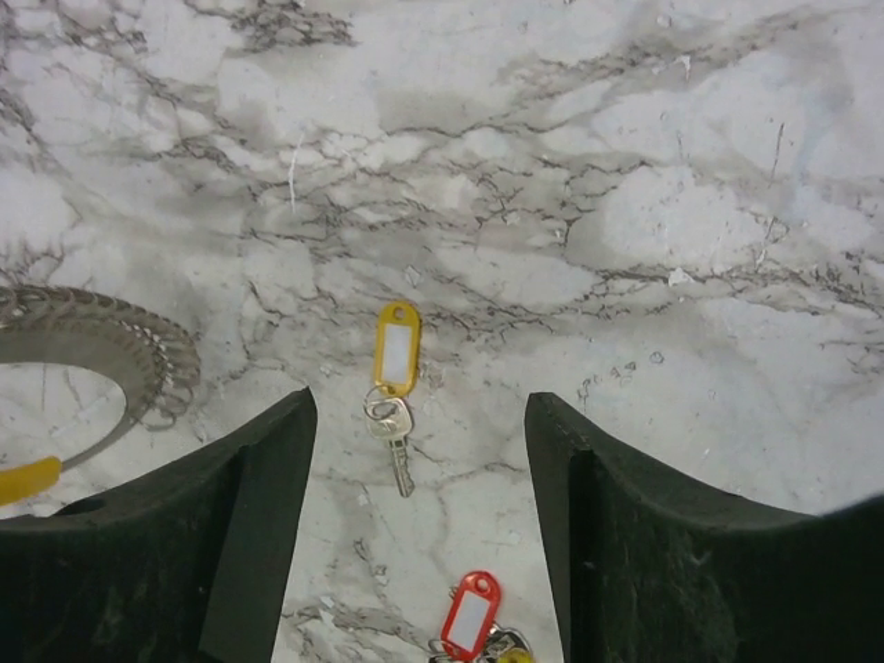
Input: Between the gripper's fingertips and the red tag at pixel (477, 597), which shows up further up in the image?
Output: the gripper's fingertips
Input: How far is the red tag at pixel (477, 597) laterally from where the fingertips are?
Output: 0.02 m to the right
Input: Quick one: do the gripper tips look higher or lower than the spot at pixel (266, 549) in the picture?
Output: higher
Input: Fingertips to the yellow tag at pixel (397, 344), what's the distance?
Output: 0.13 m
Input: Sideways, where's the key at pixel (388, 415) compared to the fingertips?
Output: 0.02 m to the left
